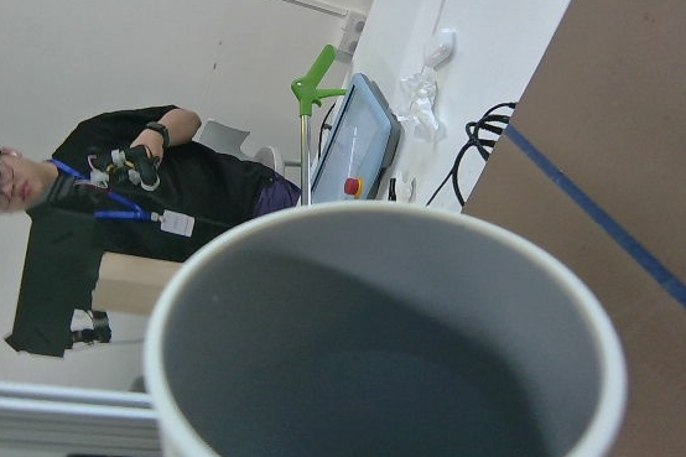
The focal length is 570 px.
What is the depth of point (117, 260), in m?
1.304
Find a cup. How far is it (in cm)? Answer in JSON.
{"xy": [331, 331], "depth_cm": 15.7}
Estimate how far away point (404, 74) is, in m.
0.941
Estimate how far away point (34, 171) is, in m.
1.427
